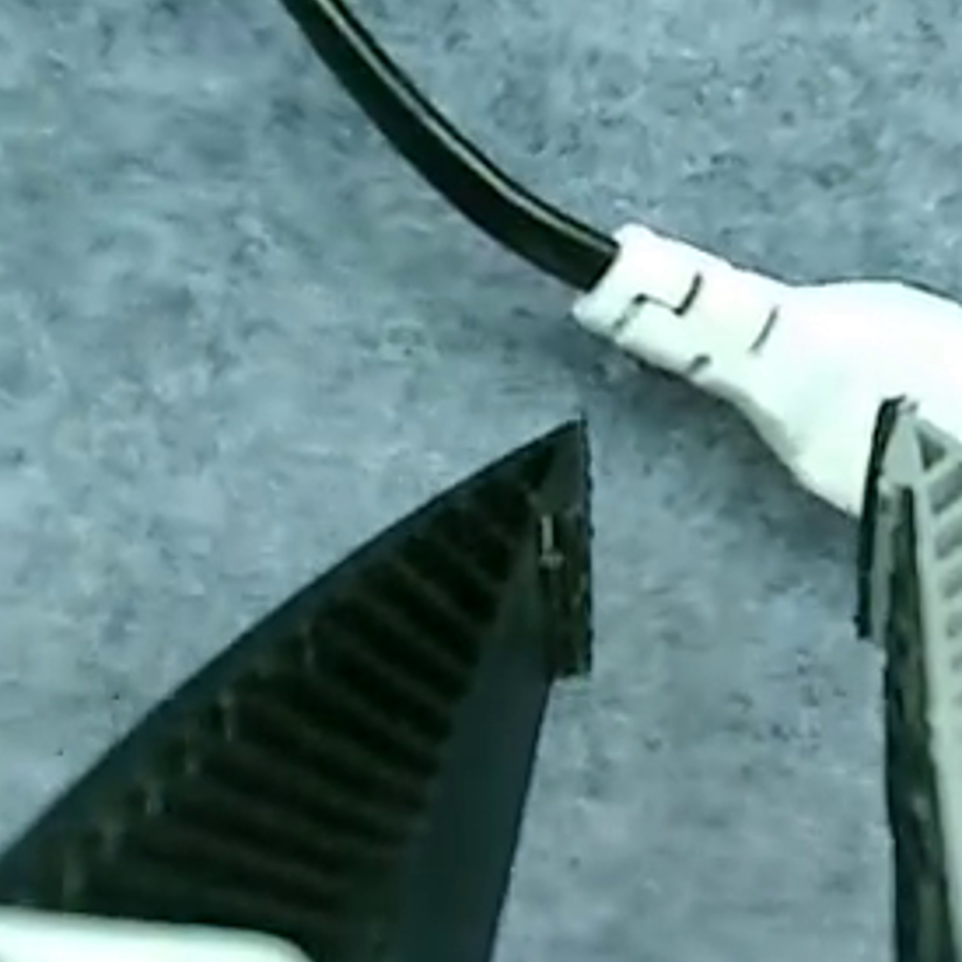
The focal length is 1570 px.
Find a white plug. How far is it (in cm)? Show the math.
Location: (806, 358)
Opposite edges: (825, 497), (865, 284)
Size in the image = √((865 − 825)² + (497 − 284)²) = 217 px
True size ≈ 1.9 cm
Distance from the camera = focal length × true size ÷ size in the image = 1570 × 1.9 ÷ 217 = 13.7 cm
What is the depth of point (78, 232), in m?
0.137
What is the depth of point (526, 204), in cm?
13.0
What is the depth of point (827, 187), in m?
0.138
